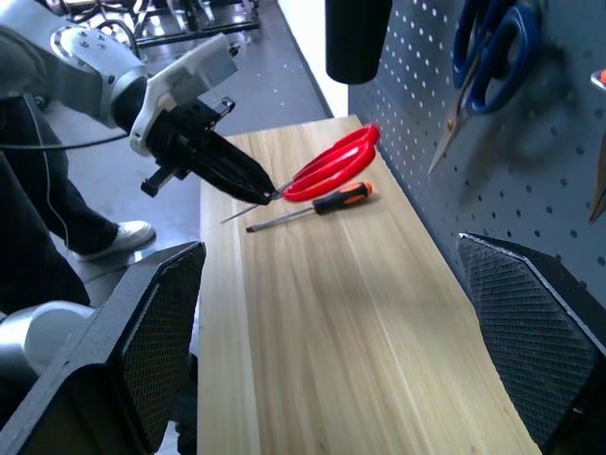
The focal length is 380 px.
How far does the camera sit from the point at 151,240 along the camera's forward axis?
145.2 centimetres

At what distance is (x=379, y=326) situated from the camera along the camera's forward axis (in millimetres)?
382

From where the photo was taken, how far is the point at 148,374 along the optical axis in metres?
0.066

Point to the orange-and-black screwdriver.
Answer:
[321,201]

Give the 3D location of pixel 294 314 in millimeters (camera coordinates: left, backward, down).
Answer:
(4, -405, 95)

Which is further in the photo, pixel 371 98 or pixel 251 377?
pixel 371 98

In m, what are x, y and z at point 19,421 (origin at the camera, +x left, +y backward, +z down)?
(0.039, -0.051, 0.027)

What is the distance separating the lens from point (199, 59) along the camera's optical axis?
10.55 inches

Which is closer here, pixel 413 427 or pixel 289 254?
pixel 413 427

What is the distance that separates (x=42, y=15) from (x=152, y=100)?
0.389 feet

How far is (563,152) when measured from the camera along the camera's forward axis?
0.226 metres

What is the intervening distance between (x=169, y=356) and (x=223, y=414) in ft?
0.994

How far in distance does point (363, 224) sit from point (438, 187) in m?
0.107

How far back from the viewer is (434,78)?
369 millimetres

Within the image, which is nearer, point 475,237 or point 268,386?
point 475,237

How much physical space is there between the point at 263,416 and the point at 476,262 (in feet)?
0.977

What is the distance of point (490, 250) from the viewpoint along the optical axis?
0.291 ft

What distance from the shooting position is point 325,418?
0.325 metres
